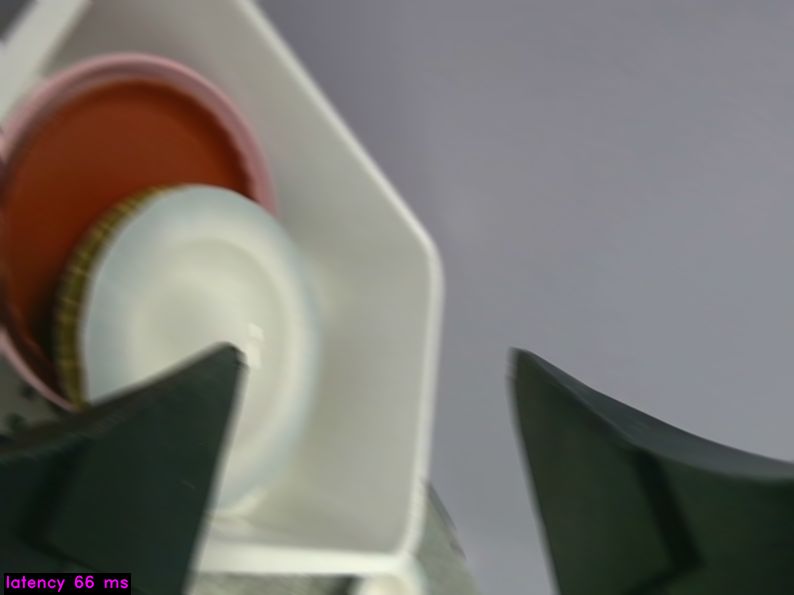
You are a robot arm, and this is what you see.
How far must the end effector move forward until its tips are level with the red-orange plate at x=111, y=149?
0.140 m.
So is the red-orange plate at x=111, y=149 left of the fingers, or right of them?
Left.
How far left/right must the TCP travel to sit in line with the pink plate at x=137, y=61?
Left: 0.127 m.
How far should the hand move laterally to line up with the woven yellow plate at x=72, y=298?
Left: 0.141 m.
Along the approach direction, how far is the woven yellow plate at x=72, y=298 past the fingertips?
0.056 m.
